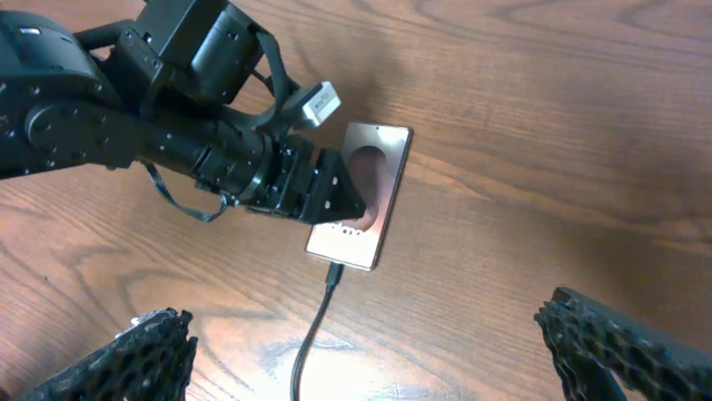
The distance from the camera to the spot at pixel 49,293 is 44.2 cm.
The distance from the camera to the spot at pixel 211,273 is 40.6 cm.
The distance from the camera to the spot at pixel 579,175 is 36.1 cm.
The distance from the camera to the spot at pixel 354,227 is 38.4 cm.
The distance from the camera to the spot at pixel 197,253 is 41.8 cm.
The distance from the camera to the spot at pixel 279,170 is 29.1 cm.
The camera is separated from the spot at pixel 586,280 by 32.7 cm.
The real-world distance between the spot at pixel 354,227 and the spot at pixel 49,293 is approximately 39.1 cm.
